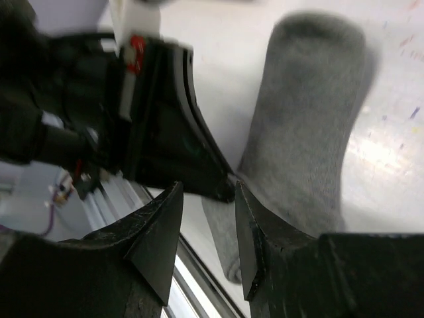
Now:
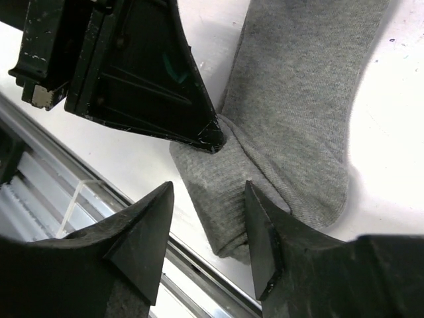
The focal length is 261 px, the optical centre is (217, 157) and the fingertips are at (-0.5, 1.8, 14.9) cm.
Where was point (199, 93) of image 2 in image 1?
[211, 159]
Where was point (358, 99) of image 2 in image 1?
[345, 156]
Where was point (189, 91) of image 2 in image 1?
[203, 158]
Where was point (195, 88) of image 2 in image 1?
[207, 156]
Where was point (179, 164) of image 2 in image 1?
[205, 212]
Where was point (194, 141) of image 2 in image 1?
[212, 194]
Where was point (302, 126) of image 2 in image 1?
[301, 180]
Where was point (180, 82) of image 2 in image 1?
[196, 153]
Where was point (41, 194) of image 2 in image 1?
[112, 205]
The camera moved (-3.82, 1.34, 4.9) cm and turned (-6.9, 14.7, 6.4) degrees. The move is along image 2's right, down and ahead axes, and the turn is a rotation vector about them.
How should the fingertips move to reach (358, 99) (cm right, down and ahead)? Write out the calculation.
Same point in image 1: (345, 156)
Lens distortion: small
With the camera's turn undone = (345, 156) rotated by (6.9, -14.7, -6.4) degrees = (268, 116)
Shift in x = 268 − 358 = -90 px
Pixels from centre = 268 − 217 = 51 px
Depth = (focal length × move right − pixels from centre × move ahead) / shift = (261 × (-3.82) − 51 × 4.9) / (-90) = (-997.02 − 249.9) / (-90) = -1246.92 / (-90) = 13.9 cm
Right of the camera = (x − centre x) × depth / focal length = (358 − 217) × 13.9 / 261 = 7.5 cm
Down from the camera = (y − centre y) × depth / focal length = (99 − 157) × 13.9 / 261 = -3.1 cm
Offset = (right, down, depth) − fingertips = (7.5, -3.1, 13.9) − (-0.5, 1.8, 14.9) = (8.0, -4.9, -1.0) cm
Between the fingers? no
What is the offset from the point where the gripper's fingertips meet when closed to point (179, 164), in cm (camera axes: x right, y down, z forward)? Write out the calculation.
Same point in image 1: (205, 212)
Lens distortion: small
With the camera's turn undone = (205, 212) rotated by (6.9, -14.7, -6.4) degrees = (141, 186)
Shift in x = 141 − 179 = -38 px
Pixels from centre = 141 − 217 = -76 px
Depth = (focal length × move right − pixels from centre × move ahead) / shift = (261 × (-3.82) − (-76) × 4.9) / (-38) = (-997.02 − (-372.4)) / (-38) = -624.62 / (-38) = 16.4 cm
Right of the camera = (x − centre x) × depth / focal length = (179 − 217) × 16.4 / 261 = -2.4 cm
Down from the camera = (y − centre y) × depth / focal length = (164 − 157) × 16.4 / 261 = 0.4 cm
Offset = (right, down, depth) − fingertips = (-2.4, 0.4, 16.4) − (-0.5, 1.8, 14.9) = (-1.9, -1.4, 1.5) cm
Between the fingers? no
